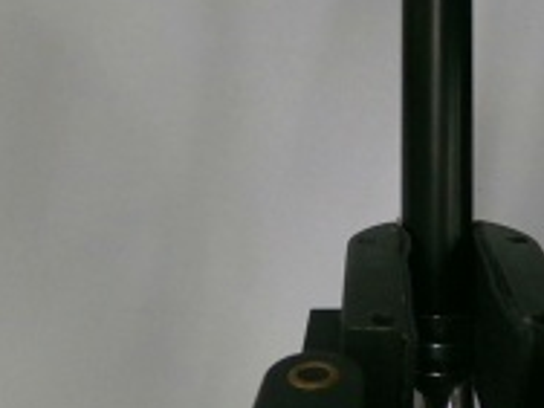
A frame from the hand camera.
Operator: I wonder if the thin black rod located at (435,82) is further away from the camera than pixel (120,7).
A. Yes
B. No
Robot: B. No
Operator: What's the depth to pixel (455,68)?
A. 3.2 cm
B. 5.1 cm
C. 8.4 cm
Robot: C. 8.4 cm
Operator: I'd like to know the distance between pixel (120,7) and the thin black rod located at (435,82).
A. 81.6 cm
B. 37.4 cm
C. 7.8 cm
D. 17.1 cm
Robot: D. 17.1 cm
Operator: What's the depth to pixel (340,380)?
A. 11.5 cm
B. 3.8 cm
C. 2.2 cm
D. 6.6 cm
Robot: D. 6.6 cm
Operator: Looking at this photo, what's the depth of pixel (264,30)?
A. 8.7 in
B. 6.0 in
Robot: A. 8.7 in
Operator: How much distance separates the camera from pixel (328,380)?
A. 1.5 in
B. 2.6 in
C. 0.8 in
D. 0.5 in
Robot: B. 2.6 in
